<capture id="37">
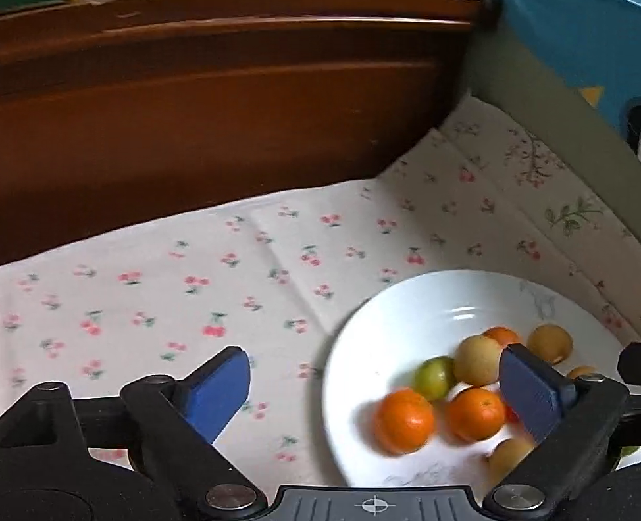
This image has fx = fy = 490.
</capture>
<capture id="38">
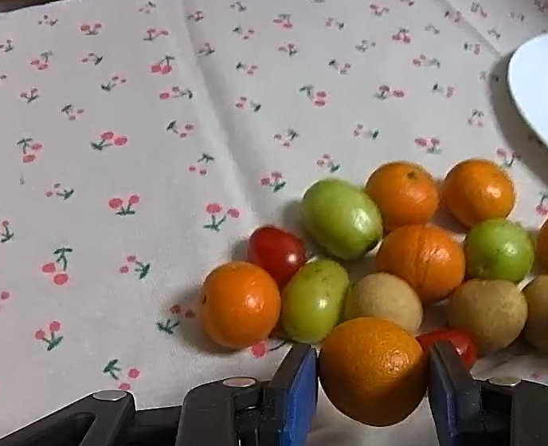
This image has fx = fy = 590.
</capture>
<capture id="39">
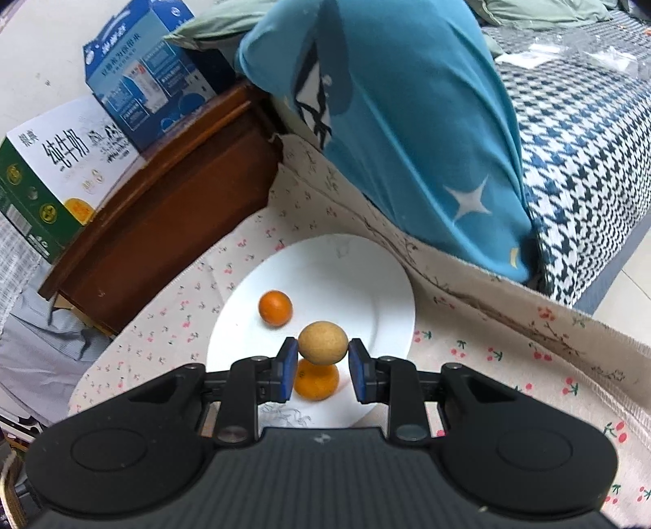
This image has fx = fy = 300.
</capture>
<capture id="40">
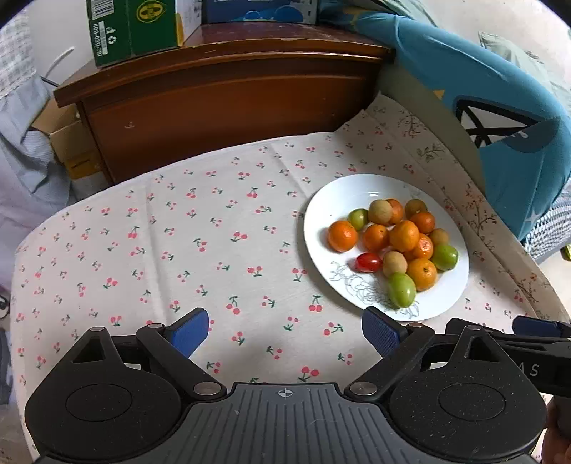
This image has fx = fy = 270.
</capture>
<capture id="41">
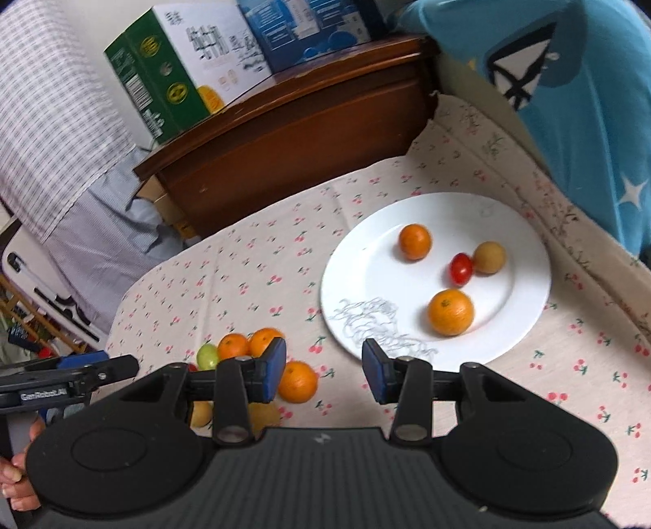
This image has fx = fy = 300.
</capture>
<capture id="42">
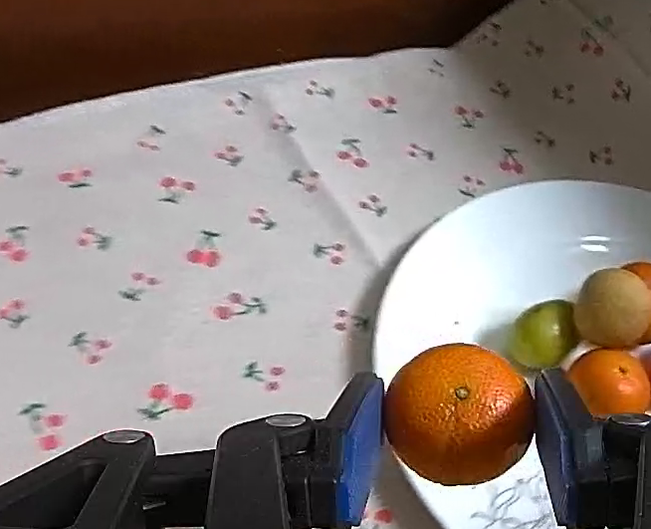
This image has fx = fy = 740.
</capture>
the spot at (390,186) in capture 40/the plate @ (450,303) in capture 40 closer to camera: plate @ (450,303) in capture 40
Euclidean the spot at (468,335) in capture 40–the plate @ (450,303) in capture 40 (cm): 19
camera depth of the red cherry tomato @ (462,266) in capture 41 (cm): 22
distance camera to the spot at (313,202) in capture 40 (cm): 30
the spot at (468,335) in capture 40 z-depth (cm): 8
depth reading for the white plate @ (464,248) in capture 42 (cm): 28
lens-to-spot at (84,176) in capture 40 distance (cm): 44
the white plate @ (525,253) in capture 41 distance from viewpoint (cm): 21
